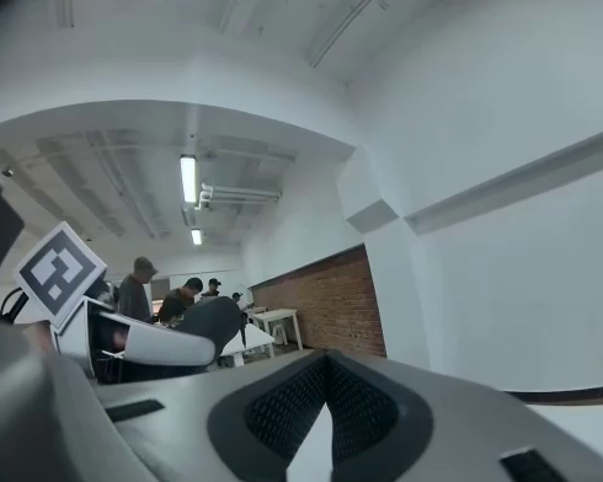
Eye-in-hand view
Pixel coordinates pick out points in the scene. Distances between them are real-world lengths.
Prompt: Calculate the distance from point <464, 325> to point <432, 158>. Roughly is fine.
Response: 108 centimetres

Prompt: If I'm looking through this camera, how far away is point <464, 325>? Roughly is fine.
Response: 83 centimetres

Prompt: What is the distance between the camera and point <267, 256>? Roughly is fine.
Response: 348 centimetres

